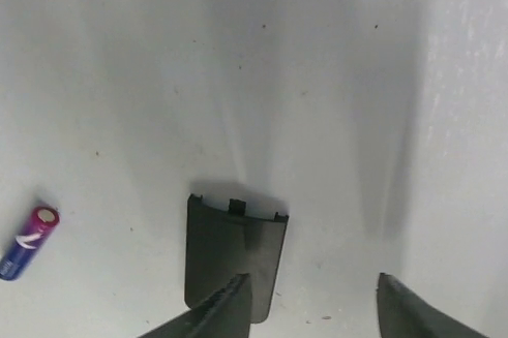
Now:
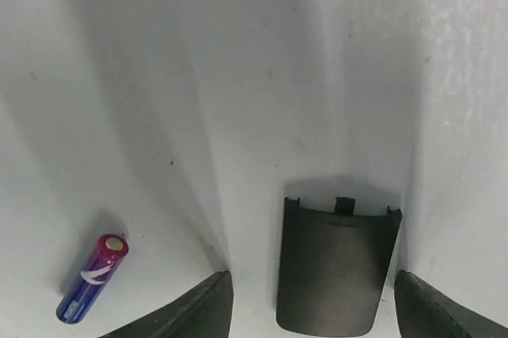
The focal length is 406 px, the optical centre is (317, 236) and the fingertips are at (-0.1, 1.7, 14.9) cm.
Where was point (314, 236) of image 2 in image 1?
[214, 230]
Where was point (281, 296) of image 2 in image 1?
[189, 279]
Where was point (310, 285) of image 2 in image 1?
[213, 273]
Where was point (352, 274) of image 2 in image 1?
[249, 268]
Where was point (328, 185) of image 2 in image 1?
[224, 188]
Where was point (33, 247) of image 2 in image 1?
out of view
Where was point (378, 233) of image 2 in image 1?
[268, 234]
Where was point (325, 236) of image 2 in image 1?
[224, 231]
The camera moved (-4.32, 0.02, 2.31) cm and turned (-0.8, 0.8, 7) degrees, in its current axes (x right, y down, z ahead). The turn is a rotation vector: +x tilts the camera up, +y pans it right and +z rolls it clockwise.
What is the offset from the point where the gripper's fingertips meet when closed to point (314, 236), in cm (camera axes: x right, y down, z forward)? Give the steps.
In image 1: (214, 230)
Lens distortion: small
With the camera's turn undone = (214, 230) rotated by (0.8, -0.8, -7) degrees = (208, 237)
Shift in x = 208 - 314 = -106 px
Pixels from centre = 208 - 317 = -109 px
Depth = (focal length * move right - pixels from centre * move ahead) / shift = (406 * (-4.32) - (-109) * 2.31) / (-106) = (-1753.92 - (-251.79)) / (-106) = -1502.13 / (-106) = 14.2 cm
Right of the camera = (x - centre x) * depth / focal length = (314 - 317) * 14.2 / 406 = -0.1 cm
Down from the camera = (y - centre y) * depth / focal length = (236 - 236) * 14.2 / 406 = 0.0 cm
From the fingertips = (right, down, depth) - fingertips = (-0.1, 0.0, 14.2) - (-0.1, 1.7, 14.9) = (0.0, -1.7, -0.7) cm
Between the fingers? maybe
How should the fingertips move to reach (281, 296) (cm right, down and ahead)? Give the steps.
In image 1: (189, 279)
Lens distortion: small
With the camera's turn undone = (189, 279) rotated by (0.8, -0.8, -7) degrees = (189, 289)
Shift in x = 189 - 281 = -92 px
Pixels from centre = 189 - 317 = -128 px
Depth = (focal length * move right - pixels from centre * move ahead) / shift = (406 * (-4.32) - (-128) * 2.31) / (-92) = (-1753.92 - (-295.68)) / (-92) = -1458.24 / (-92) = 15.9 cm
Right of the camera = (x - centre x) * depth / focal length = (281 - 317) * 15.9 / 406 = -1.4 cm
Down from the camera = (y - centre y) * depth / focal length = (296 - 236) * 15.9 / 406 = 2.3 cm
From the fingertips = (right, down, depth) - fingertips = (-1.4, 2.3, 15.9) - (-0.1, 1.7, 14.9) = (-1.3, 0.6, 1.0) cm
Between the fingers? maybe
